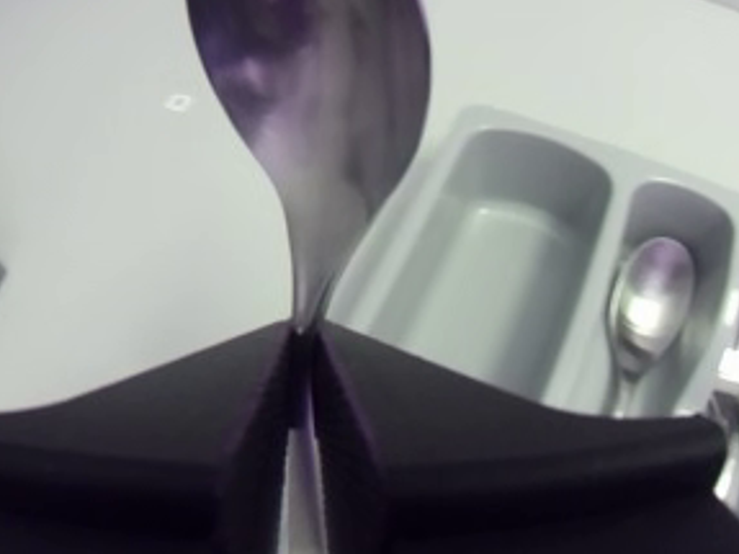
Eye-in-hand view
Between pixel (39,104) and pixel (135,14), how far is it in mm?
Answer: 122 mm
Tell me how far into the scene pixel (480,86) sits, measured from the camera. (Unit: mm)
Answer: 367 mm
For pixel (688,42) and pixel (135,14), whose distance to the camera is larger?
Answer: pixel (135,14)
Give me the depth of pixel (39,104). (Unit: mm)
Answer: 402 mm
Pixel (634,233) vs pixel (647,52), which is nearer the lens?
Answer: pixel (634,233)
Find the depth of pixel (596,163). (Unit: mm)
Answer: 257 mm
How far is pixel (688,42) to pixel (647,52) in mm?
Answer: 43 mm
